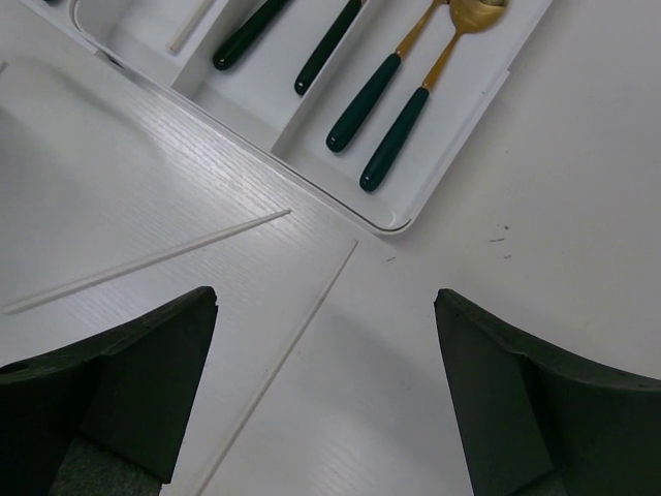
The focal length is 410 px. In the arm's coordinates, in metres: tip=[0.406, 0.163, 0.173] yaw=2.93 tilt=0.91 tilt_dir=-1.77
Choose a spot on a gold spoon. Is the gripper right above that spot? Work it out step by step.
Gold spoon: pixel (473, 16)
Going straight down, the gripper lands at: (336, 279)
Gap right in the picture ≈ 0.097 m
Gap up in the picture ≈ 0.191 m
Picture right, in the arm's axes = (cos(yaw), sin(yaw)) = (cos(2.93), sin(2.93)) = (-0.978, 0.210)
Picture up, in the arm's axes = (-sin(yaw), cos(yaw)) = (-0.210, -0.978)
Move = gap right × picture right + gap up × picture up = 0.097 × (-0.978, 0.210) + 0.191 × (-0.210, -0.978) = (-0.135, -0.166) m
Target = tip + move = (0.406, 0.163) + (-0.135, -0.166) = (0.271, -0.003) m
Length of the move = √((-0.135)² + (-0.166)²) = 0.214 m
Lined up (within 0.02 m)? 0.214 ≥ 0.02, so no
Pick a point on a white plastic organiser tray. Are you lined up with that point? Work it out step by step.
White plastic organiser tray: pixel (251, 98)
Going straight down, the gripper lands at: (336, 279)
Gap right in the picture ≈ -0.063 m
Gap up in the picture ≈ 0.133 m
Picture right, in the arm's axes = (cos(yaw), sin(yaw)) = (cos(2.93), sin(2.93)) = (-0.978, 0.210)
Picture up, in the arm's axes = (-sin(yaw), cos(yaw)) = (-0.210, -0.978)
Move = gap right × picture right + gap up × picture up = -0.063 × (-0.978, 0.210) + 0.133 × (-0.210, -0.978) = (0.034, -0.143) m
Target = tip + move = (0.406, 0.163) + (0.034, -0.143) = (0.440, 0.020) m
Length of the move = √(0.034² + (-0.143)²) = 0.147 m
Lined up (within 0.02 m)? 0.147 ≥ 0.02, so no
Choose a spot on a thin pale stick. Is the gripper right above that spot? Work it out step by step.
Thin pale stick: pixel (60, 291)
Going straight down, the gripper lands at: (336, 279)
Gap right in the picture ≈ -0.211 m
Gap up in the picture ≈ -0.012 m
Picture right, in the arm's axes = (cos(yaw), sin(yaw)) = (cos(2.93), sin(2.93)) = (-0.978, 0.210)
Picture up, in the arm's axes = (-sin(yaw), cos(yaw)) = (-0.210, -0.978)
Move = gap right × picture right + gap up × picture up = -0.211 × (-0.978, 0.210) + (-0.012) × (-0.210, -0.978) = (0.209, -0.033) m
Target = tip + move = (0.406, 0.163) + (0.209, -0.033) = (0.615, 0.130) m
Length of the move = √(0.209² + (-0.033)²) = 0.212 m
Lined up (within 0.02 m)? 0.212 ≥ 0.02, so no
